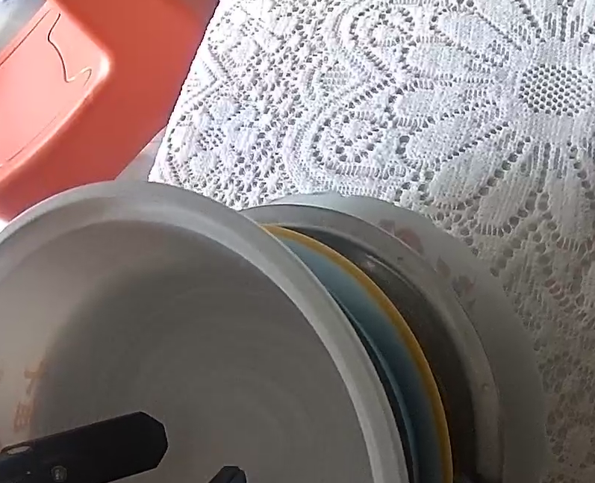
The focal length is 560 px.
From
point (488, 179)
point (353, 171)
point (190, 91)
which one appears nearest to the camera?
point (488, 179)

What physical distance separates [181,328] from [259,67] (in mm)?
216

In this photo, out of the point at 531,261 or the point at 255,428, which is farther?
the point at 531,261

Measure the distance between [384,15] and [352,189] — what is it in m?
0.109

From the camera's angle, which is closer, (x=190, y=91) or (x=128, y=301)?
(x=128, y=301)

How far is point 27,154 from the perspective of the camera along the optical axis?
0.611 m

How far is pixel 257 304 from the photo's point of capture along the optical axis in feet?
0.442

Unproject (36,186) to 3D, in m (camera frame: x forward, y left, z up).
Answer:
(0.625, 0.315, 0.078)

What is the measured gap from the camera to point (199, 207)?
11.2 centimetres

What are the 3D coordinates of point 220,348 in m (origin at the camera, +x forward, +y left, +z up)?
(0.142, 0.020, -0.027)

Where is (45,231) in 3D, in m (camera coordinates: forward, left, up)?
(0.124, 0.060, 0.004)

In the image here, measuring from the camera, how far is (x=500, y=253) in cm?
22.2

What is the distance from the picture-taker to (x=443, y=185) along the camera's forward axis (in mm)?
245

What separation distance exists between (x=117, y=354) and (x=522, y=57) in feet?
0.731

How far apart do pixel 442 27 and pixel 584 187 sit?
4.53 inches

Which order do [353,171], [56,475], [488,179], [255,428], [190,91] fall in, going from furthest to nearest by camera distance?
[190,91] > [353,171] > [488,179] > [255,428] > [56,475]

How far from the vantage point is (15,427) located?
0.136 metres

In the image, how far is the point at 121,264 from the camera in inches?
5.40

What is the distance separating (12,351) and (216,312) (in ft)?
0.190

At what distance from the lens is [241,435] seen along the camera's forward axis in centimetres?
13.8

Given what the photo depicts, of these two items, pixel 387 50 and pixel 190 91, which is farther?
pixel 190 91

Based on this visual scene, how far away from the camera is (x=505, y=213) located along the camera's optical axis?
227 millimetres

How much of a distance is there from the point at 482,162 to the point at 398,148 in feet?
0.136
